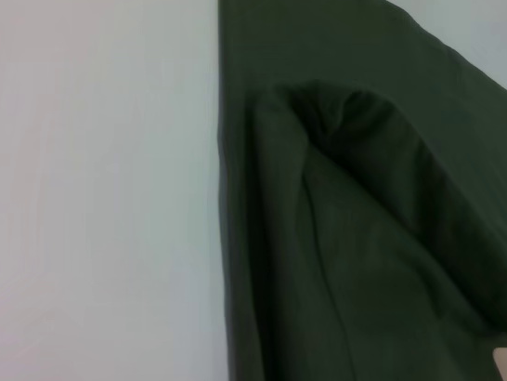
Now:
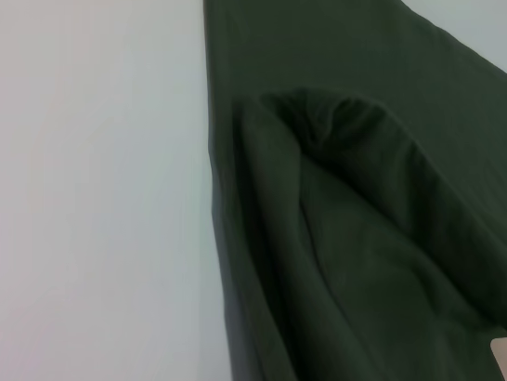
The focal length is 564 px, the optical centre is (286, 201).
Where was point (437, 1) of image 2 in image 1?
[443, 18]
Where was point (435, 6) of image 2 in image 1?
[440, 23]
